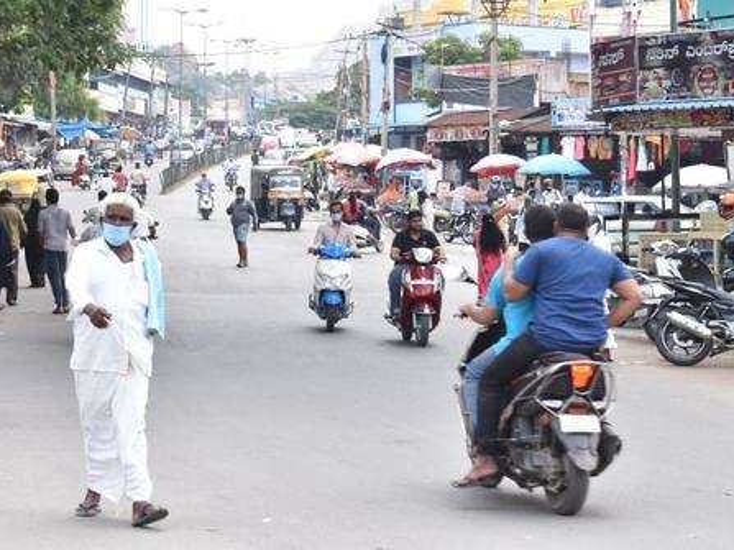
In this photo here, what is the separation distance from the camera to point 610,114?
24500 millimetres

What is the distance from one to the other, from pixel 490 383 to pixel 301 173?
4712cm

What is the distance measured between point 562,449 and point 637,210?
24.8 metres

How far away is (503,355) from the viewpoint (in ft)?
29.2

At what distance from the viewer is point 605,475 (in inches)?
396

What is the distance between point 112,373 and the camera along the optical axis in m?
8.21

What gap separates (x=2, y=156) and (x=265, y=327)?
59679 mm

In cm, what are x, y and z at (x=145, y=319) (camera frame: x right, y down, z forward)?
(-107, 21, 834)

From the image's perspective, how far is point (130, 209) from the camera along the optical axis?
8.31 metres

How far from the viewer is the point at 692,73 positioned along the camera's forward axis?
897 inches

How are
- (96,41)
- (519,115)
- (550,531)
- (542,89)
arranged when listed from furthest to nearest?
(542,89) > (519,115) > (96,41) > (550,531)

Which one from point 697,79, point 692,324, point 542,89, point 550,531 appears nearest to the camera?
point 550,531

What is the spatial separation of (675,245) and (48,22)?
9444 mm

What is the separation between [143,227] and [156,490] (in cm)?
159

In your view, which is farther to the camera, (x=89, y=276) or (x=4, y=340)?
(x=4, y=340)

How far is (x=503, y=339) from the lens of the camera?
9.18 meters

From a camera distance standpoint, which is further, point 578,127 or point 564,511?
point 578,127

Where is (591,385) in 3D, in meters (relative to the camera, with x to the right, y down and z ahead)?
(1.11, 0.54, 8.52)

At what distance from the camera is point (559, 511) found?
8631 millimetres

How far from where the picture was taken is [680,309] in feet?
59.1

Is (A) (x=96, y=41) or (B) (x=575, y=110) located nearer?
(A) (x=96, y=41)

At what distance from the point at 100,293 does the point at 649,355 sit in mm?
11940

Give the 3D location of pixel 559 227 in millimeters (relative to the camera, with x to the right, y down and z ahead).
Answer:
(988, -245, 8865)
